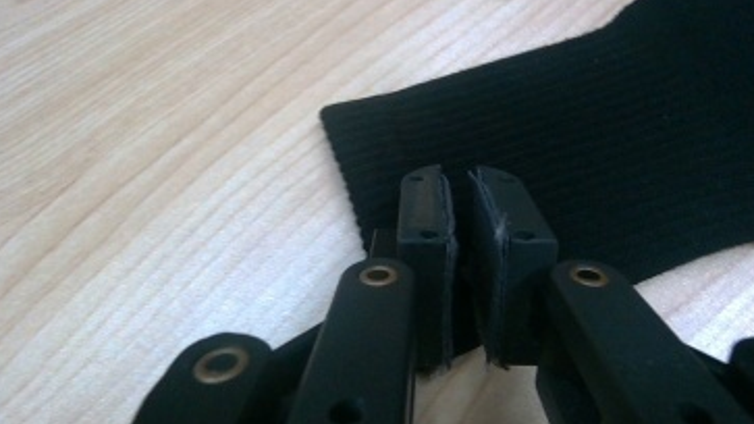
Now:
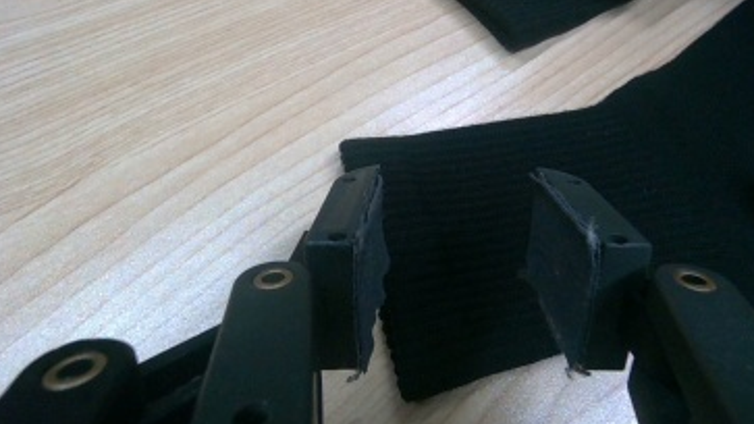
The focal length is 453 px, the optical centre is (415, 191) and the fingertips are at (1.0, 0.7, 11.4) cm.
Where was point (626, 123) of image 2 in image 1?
[640, 43]
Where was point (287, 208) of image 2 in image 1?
[274, 181]
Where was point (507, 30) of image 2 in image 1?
out of view
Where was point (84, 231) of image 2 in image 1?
[86, 225]
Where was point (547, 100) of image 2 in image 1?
[549, 28]
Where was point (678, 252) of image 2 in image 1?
[707, 183]
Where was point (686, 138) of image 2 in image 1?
[714, 49]
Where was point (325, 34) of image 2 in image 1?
out of view
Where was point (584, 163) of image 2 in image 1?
[593, 94]
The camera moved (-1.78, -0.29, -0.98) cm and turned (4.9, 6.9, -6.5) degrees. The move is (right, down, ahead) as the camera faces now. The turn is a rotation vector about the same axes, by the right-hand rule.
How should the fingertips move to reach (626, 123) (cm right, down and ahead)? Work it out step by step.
In image 1: (640, 43)
Lens distortion: small
Without the rotation = (640, 43) rotated by (-4.9, -6.9, 6.5) degrees = (584, 112)
Parallax in x = 584 − 626 = -42 px
Pixels from centre = 584 − 415 = 169 px
Depth = (focal length × move right − pixels from centre × move ahead) / parallax = (453 × (-1.78) − 169 × (-0.98)) / (-42) = (-806.34 − (-165.62)) / (-42) = -640.72 / (-42) = 15.3 cm
Right of the camera = (x − centre x) × depth / focal length = (626 − 415) × 15.3 / 453 = 7.1 cm
Down from the camera = (y − centre y) × depth / focal length = (123 − 191) × 15.3 / 453 = -2.3 cm
From the fingertips = (right, down, depth) − fingertips = (7.1, -2.3, 15.3) − (1.0, 0.7, 11.4) = (6.1, -3.0, 3.9) cm
Between the fingers? no
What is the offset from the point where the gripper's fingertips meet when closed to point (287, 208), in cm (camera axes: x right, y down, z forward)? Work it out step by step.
In image 1: (274, 181)
Lens distortion: small
Without the rotation = (274, 181) rotated by (-4.9, -6.9, 6.5) degrees = (211, 200)
Parallax in x = 211 − 287 = -76 px
Pixels from centre = 211 − 415 = -204 px
Depth = (focal length × move right − pixels from centre × move ahead) / parallax = (453 × (-1.78) − (-204) × (-0.98)) / (-76) = (-806.34 − 199.92) / (-76) = -1006.26 / (-76) = 13.2 cm
Right of the camera = (x − centre x) × depth / focal length = (287 − 415) × 13.2 / 453 = -3.7 cm
Down from the camera = (y − centre y) × depth / focal length = (208 − 191) × 13.2 / 453 = 0.5 cm
From the fingertips = (right, down, depth) − fingertips = (-3.7, 0.5, 13.2) − (1.0, 0.7, 11.4) = (-4.7, -0.2, 1.8) cm
Between the fingers? no
